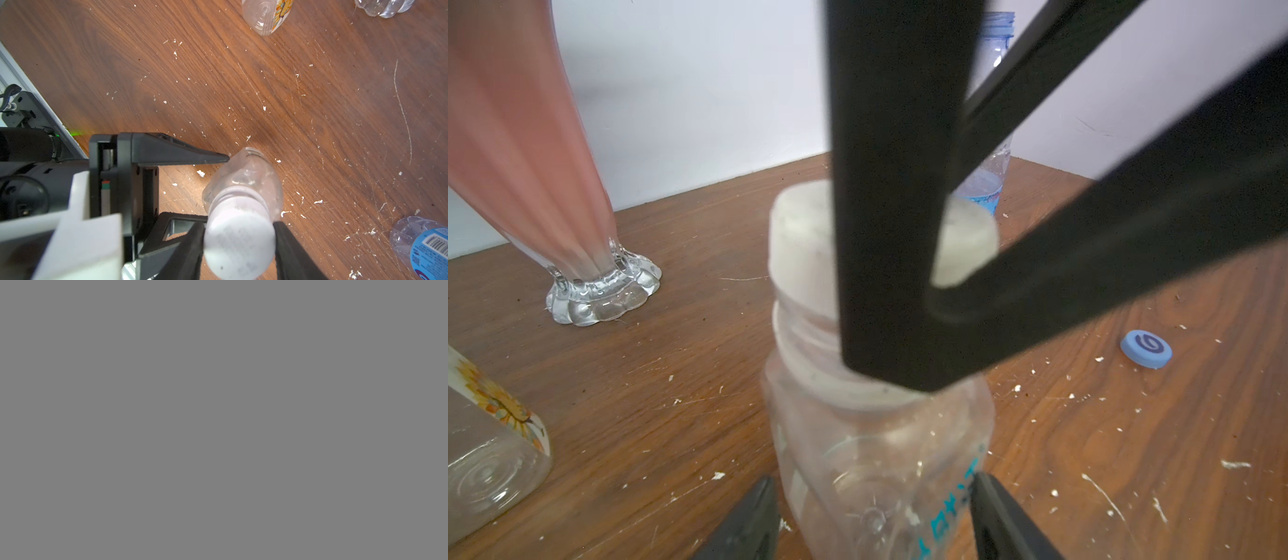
Is the cap at (240, 245) left or right of the gripper, and by how much in centimeters?
0.4 centimetres right
